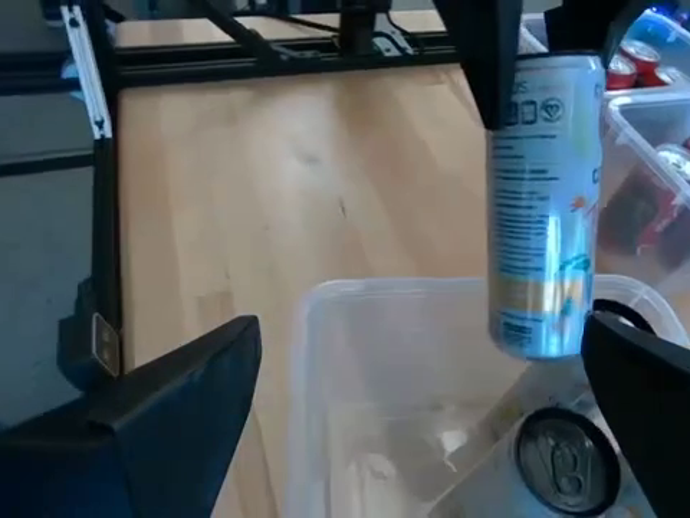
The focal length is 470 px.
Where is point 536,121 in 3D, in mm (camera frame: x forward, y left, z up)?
(208, -89, 64)

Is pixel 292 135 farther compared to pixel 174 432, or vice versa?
pixel 292 135

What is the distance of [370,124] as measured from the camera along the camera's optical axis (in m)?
0.65

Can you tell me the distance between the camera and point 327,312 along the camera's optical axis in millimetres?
309

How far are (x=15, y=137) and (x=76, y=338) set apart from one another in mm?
455

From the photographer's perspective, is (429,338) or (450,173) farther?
(450,173)

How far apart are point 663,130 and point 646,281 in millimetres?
178

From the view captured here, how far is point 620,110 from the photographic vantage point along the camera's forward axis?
0.46m

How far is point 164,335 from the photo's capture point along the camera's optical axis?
0.43 meters

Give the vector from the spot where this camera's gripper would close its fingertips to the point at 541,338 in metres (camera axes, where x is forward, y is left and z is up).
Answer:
(0.124, -0.080, -0.022)

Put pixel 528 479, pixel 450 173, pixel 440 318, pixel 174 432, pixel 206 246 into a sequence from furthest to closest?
1. pixel 450 173
2. pixel 206 246
3. pixel 440 318
4. pixel 528 479
5. pixel 174 432

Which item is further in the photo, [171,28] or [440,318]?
[171,28]

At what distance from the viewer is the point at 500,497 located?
0.25 m

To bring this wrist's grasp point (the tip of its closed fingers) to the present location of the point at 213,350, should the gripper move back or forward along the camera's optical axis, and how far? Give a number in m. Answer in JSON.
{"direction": "back", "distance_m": 0.023}

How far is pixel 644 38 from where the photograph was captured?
2.052 ft

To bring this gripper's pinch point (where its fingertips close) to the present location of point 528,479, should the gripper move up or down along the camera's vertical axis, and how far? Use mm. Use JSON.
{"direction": "down", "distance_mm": 91}

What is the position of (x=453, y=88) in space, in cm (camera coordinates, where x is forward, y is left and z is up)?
(72.8, -17.4, 27.1)

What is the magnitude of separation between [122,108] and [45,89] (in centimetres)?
17.7

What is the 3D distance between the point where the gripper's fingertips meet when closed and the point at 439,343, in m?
0.25

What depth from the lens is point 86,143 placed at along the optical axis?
0.67 metres

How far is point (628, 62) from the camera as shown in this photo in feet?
1.86

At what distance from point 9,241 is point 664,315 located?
2.071 feet

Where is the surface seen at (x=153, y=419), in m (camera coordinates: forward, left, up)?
(0.066, 0.026, -0.022)

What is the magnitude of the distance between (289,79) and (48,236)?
385 mm

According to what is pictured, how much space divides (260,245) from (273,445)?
21.0 centimetres

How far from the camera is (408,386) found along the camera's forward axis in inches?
15.37

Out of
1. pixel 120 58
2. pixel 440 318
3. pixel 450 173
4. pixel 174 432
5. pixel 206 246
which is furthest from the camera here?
pixel 120 58
